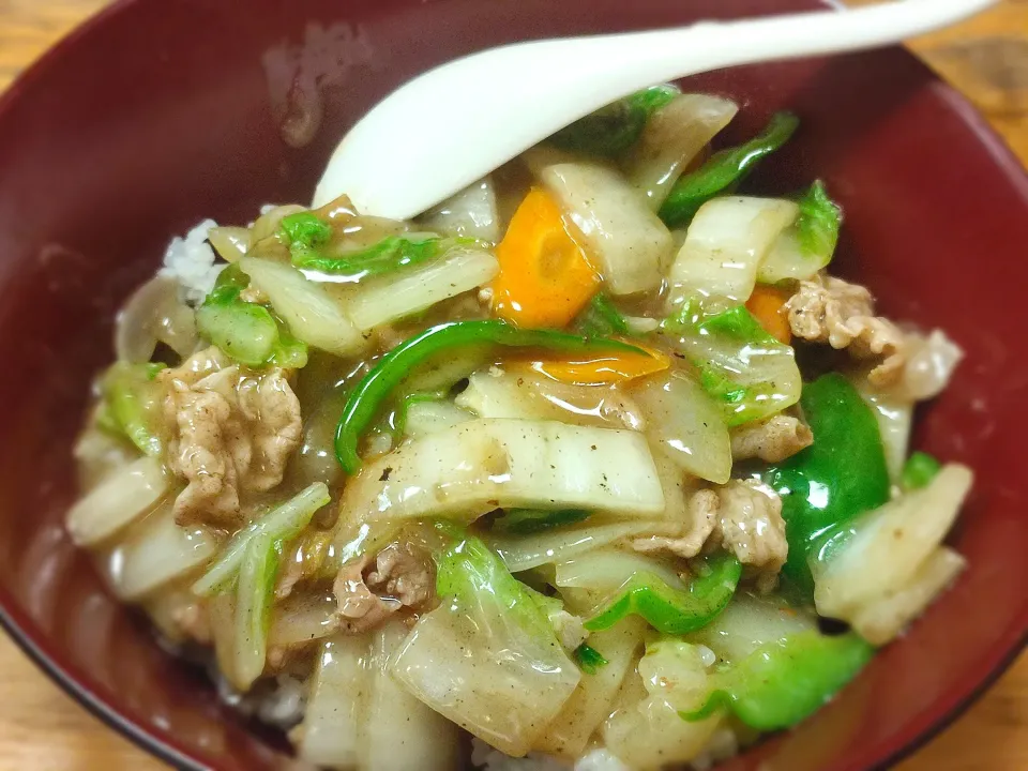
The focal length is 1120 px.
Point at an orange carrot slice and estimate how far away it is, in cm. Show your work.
Pixel: (541, 268)
Endpoints: (537, 189), (544, 327)
Apparent span = √((544 − 537)² + (327 − 189)²) = 138 px
Real span ≈ 2.5 cm
Distance = focal length × real span ÷ apparent span = 1120 × 2.5 ÷ 138 = 20.3 cm
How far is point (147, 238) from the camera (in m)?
0.217
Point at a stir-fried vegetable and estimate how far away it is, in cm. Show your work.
Pixel: (507, 473)
Endpoints: (349, 483), (651, 464)
Apparent span = √((651 − 349)² + (483 − 464)²) = 303 px
Real span ≈ 4.9 cm
Distance = focal length × real span ÷ apparent span = 1120 × 4.9 ÷ 303 = 18.1 cm
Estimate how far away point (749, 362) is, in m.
0.195
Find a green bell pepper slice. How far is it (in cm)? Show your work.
Pixel: (432, 347)
Endpoints: (344, 407), (641, 349)
Apparent span = √((641 − 344)² + (407 − 349)²) = 303 px
Real span ≈ 5.2 cm
Distance = focal length × real span ÷ apparent span = 1120 × 5.2 ÷ 303 = 19.2 cm
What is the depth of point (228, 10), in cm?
20.6
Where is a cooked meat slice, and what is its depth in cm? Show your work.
Pixel: (226, 434)
Endpoints: (215, 526), (232, 365)
Apparent span = √((232 − 215)² + (526 − 365)²) = 162 px
Real span ≈ 2.7 cm
Distance = focal length × real span ÷ apparent span = 1120 × 2.7 ÷ 162 = 18.7 cm
